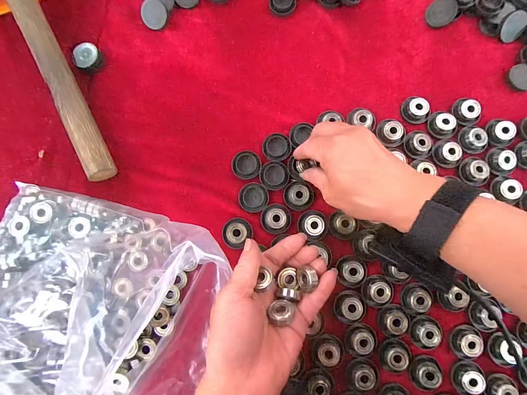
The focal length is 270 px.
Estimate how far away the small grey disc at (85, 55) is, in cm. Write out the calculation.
Endpoints: (85, 42), (85, 69)
Real span ~ 3.3 cm
Span in pixels = 69 - 42 = 27 px
Distance from the camera = focal length * real span / span in pixels = 270 * 3.3 / 27 = 33.0 cm
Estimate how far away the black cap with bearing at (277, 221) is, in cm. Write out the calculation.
Endpoints: (275, 203), (275, 234)
Real span ~ 3.4 cm
Span in pixels = 234 - 203 = 31 px
Distance from the camera = focal length * real span / span in pixels = 270 * 3.4 / 31 = 29.6 cm
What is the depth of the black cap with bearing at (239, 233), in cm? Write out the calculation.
Endpoints: (237, 217), (237, 249)
Real span ~ 3.4 cm
Span in pixels = 249 - 217 = 32 px
Distance from the camera = focal length * real span / span in pixels = 270 * 3.4 / 32 = 28.7 cm
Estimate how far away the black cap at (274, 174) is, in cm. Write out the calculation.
Endpoints: (259, 176), (289, 176)
Real span ~ 3.4 cm
Span in pixels = 289 - 259 = 30 px
Distance from the camera = focal length * real span / span in pixels = 270 * 3.4 / 30 = 30.6 cm
